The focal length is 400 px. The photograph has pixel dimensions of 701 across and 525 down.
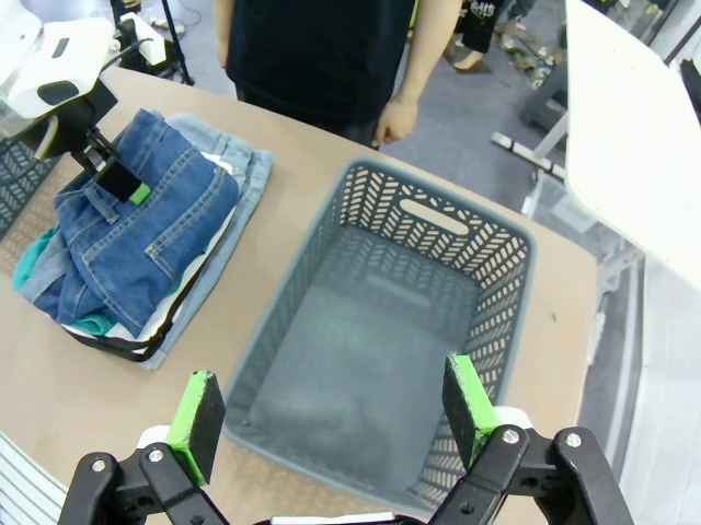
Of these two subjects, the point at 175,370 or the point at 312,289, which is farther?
the point at 312,289

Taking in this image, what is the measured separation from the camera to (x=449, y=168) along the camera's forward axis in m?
1.74

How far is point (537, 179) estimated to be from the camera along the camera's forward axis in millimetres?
1783

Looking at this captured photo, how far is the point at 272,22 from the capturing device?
1.890 feet

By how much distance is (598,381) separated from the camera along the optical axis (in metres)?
1.46

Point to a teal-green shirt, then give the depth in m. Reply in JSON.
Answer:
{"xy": [34, 256], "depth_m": 0.344}

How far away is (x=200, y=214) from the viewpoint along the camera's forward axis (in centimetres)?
38.8

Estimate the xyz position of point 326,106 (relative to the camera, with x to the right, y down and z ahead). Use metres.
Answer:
(-0.042, -0.306, 0.700)

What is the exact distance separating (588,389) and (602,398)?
0.10 metres

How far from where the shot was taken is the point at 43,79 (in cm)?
18.1

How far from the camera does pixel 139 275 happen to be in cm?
35.4

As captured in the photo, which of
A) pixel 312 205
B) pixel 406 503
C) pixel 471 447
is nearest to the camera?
pixel 471 447

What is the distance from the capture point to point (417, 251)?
1.659 feet

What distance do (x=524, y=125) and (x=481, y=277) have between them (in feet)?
6.14

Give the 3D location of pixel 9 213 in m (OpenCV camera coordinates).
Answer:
(-0.501, -0.085, 0.428)

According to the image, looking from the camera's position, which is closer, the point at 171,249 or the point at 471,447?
the point at 471,447

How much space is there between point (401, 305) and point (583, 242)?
164.2 cm

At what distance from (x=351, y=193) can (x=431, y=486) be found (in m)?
0.33
